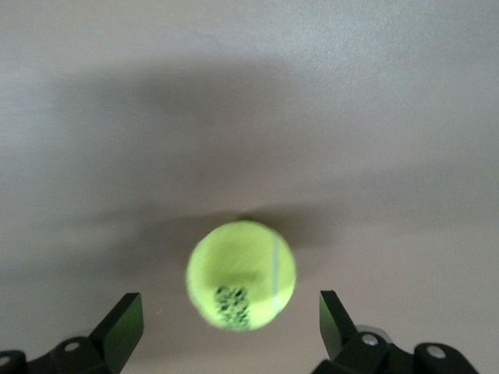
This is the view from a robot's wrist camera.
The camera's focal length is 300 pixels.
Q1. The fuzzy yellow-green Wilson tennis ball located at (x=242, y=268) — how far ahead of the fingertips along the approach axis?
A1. It's 0.012m.

